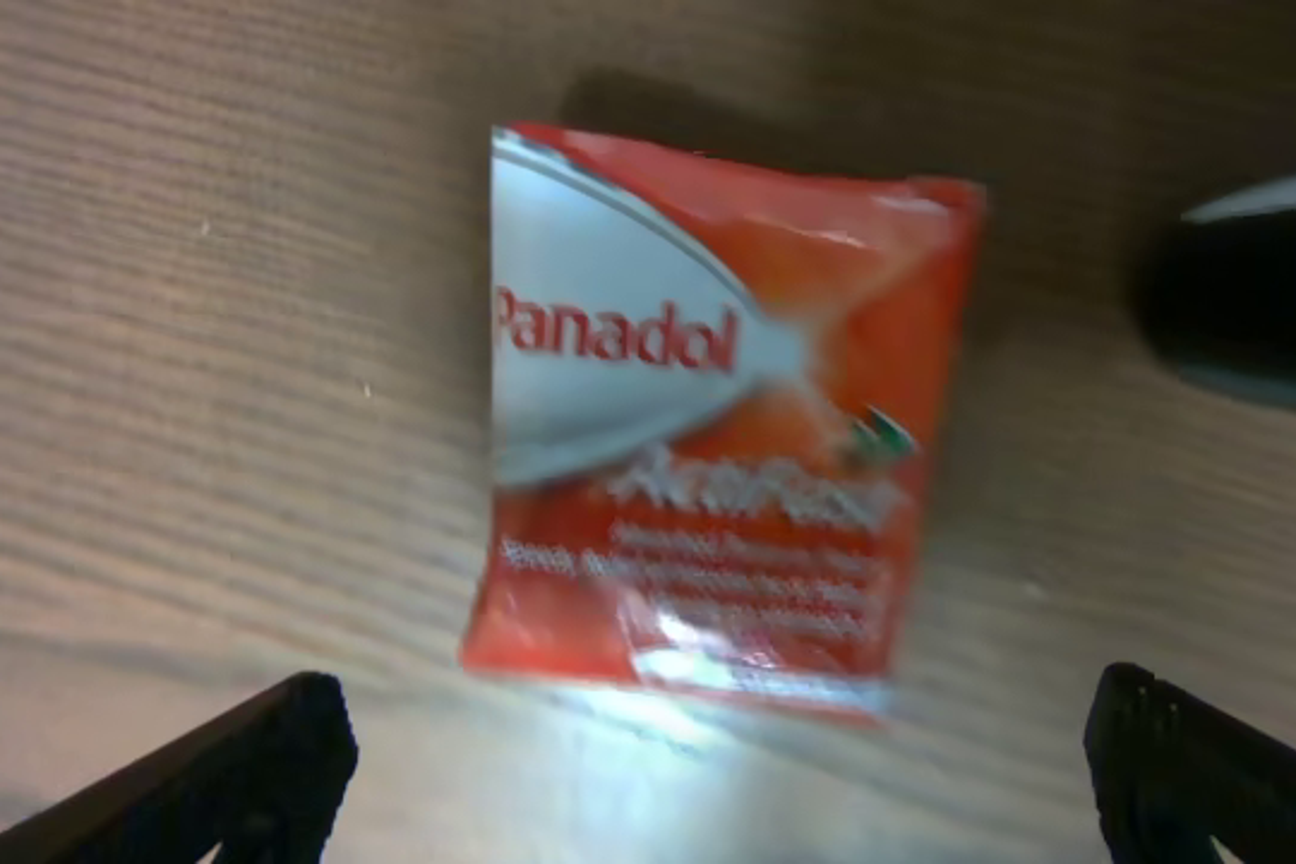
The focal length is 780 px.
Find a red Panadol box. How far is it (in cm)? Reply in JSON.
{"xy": [718, 421], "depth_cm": 11.2}
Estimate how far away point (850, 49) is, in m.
0.136
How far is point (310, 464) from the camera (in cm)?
15.5
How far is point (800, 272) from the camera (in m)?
0.110
